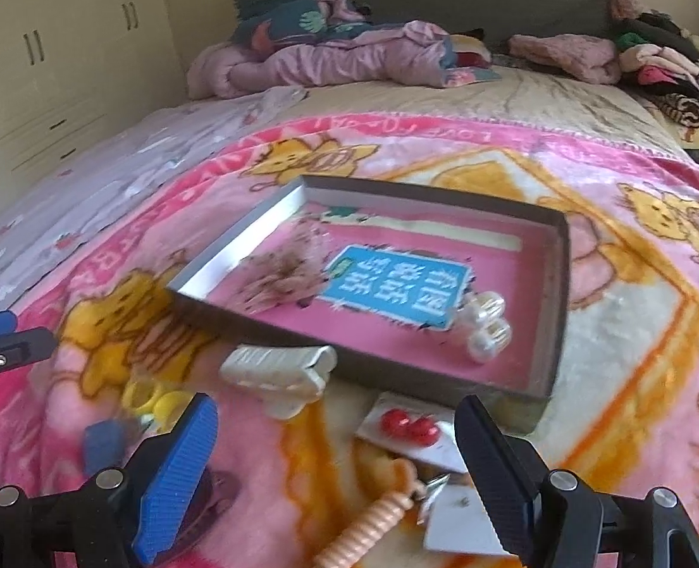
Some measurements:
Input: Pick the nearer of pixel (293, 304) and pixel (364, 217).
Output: pixel (293, 304)
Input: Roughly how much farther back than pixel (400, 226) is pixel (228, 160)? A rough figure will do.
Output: approximately 23cm
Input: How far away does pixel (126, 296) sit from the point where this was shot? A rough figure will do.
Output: approximately 37cm
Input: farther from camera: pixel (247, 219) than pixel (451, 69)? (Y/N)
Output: N
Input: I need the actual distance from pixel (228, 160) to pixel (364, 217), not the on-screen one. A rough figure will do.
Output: approximately 34cm
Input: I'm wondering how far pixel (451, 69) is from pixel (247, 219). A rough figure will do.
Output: approximately 108cm
